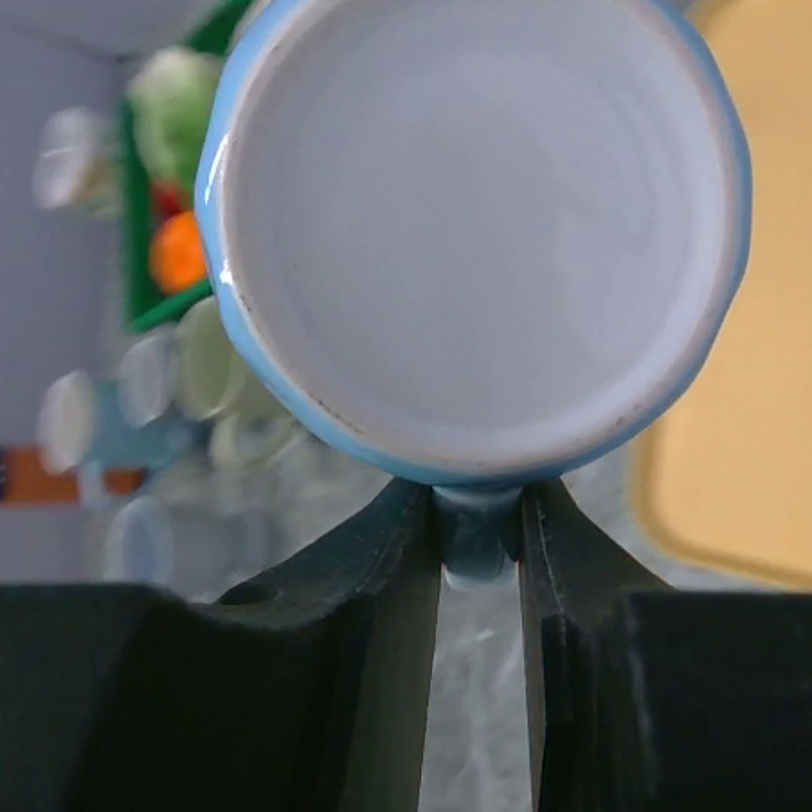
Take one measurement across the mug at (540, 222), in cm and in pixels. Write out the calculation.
Physical size ≈ 7.3 cm
Edge pixels: (200, 222), (749, 222)
Apparent size = 749 − 200 = 549 px
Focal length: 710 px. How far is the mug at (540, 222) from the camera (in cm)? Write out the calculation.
Depth = focal length × physical size / apparent size = 710 × 7.3 / 549 = 9.4 cm
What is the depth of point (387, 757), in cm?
7.3
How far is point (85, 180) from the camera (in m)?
0.680
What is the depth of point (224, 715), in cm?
4.1
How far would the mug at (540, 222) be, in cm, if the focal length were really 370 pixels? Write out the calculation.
Depth = focal length × physical size / apparent size = 370 × 7.3 / 549 = 4.9 cm
